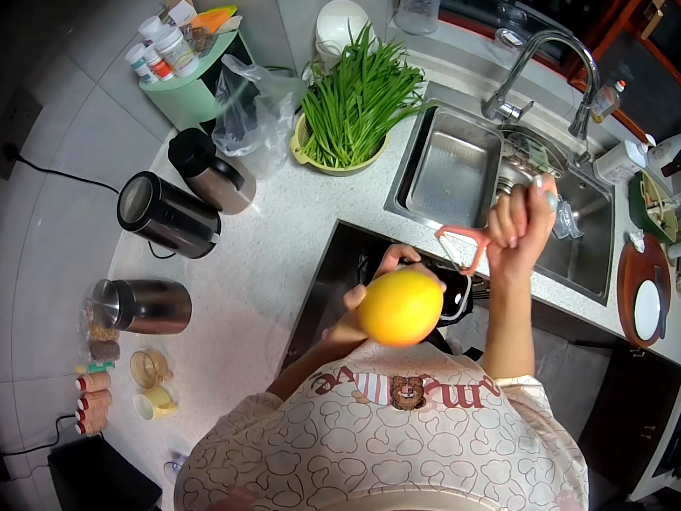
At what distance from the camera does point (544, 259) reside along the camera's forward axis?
2.909 ft

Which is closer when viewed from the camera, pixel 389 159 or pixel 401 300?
pixel 401 300

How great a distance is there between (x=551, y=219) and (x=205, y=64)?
0.66 m

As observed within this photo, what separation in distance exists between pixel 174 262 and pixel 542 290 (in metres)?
1.01

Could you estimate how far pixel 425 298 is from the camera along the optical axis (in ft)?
0.88

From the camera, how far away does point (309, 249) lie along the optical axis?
2.221ft

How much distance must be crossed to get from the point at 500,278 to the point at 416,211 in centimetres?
42.1

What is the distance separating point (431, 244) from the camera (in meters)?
0.67

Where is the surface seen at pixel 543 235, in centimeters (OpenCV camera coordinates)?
(19.9, -2.0, 23.0)

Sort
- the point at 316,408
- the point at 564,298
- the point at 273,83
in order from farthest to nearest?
the point at 564,298
the point at 273,83
the point at 316,408

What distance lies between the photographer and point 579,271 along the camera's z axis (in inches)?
29.77

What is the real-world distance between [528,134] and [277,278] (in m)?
0.88

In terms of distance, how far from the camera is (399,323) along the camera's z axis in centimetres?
26.6

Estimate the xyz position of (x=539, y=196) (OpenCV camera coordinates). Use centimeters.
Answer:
(18.2, -5.4, 21.3)

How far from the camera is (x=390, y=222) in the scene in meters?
0.68

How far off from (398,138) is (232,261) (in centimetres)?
54.3

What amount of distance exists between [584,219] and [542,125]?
0.41 m

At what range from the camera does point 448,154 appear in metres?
0.83

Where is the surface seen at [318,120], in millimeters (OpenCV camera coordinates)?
(-54, -327, 639)

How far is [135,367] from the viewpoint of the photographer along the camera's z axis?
0.59 meters

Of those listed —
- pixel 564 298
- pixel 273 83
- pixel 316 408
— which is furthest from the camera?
pixel 564 298

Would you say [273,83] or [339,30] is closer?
[273,83]
